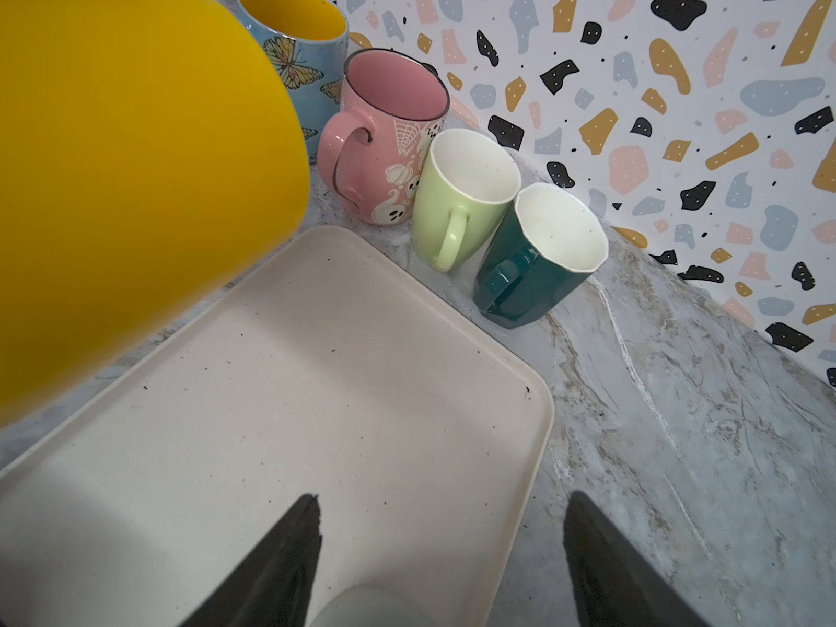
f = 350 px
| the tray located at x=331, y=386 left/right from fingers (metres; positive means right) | -0.083 |
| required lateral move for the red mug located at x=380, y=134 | left |
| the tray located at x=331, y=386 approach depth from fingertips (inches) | 6.1 |
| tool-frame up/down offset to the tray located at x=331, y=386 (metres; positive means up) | -0.082 |
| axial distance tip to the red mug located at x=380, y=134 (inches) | 9.4 |
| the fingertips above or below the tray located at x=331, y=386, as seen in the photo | below |
